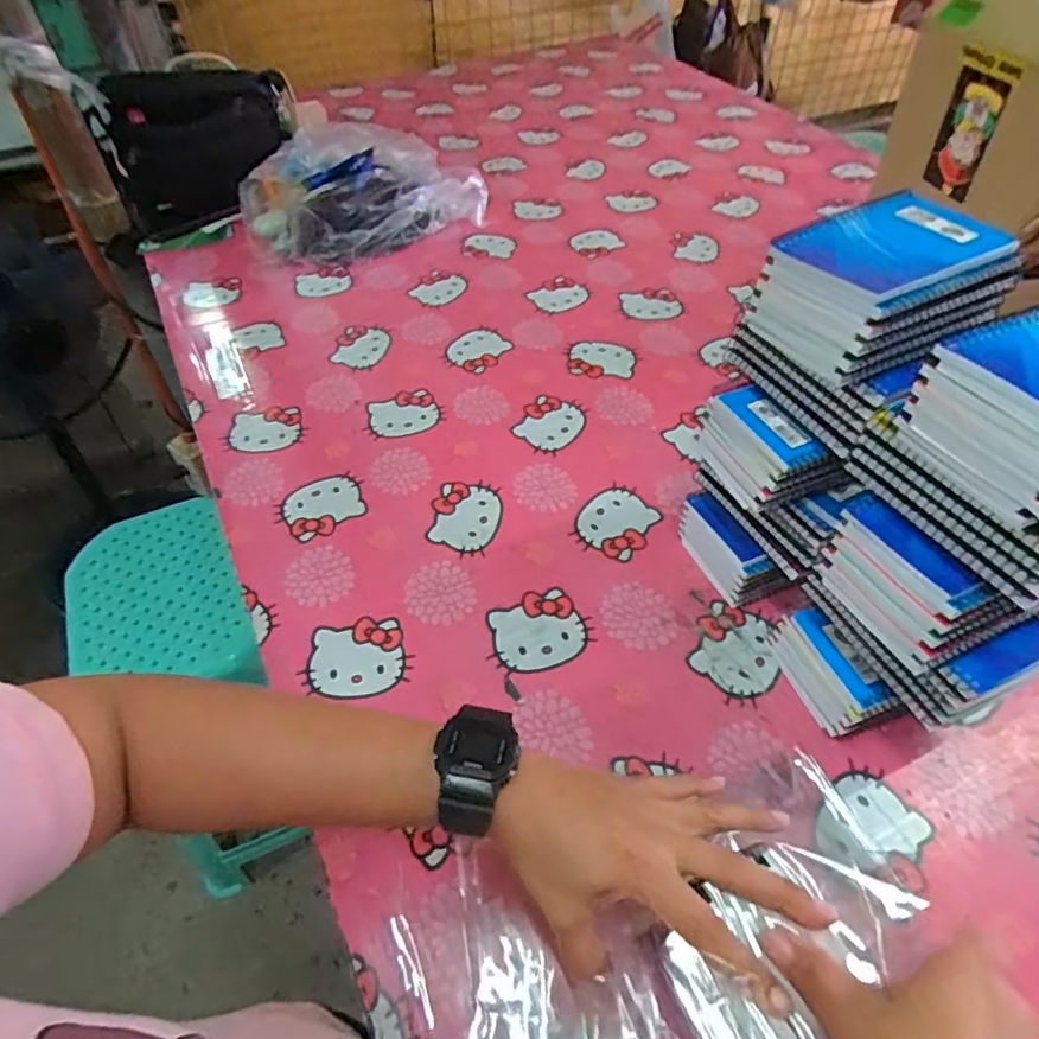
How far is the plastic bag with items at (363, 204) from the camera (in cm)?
101.0
